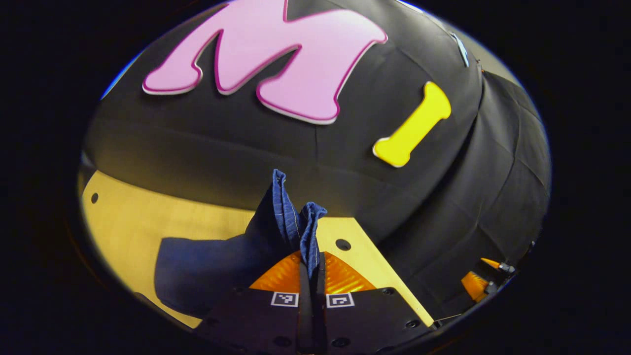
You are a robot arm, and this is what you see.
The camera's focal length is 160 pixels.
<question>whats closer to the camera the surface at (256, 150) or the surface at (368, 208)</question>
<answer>The surface at (256, 150).</answer>
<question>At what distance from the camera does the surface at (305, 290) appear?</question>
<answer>2.8 in.</answer>
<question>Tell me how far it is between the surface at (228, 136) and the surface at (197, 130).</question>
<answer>2.4 in.</answer>
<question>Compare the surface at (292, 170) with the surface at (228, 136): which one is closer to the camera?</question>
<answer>The surface at (228, 136).</answer>
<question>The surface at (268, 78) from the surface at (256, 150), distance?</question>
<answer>5.6 in.</answer>
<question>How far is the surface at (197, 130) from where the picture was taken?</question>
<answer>7.8 in.</answer>
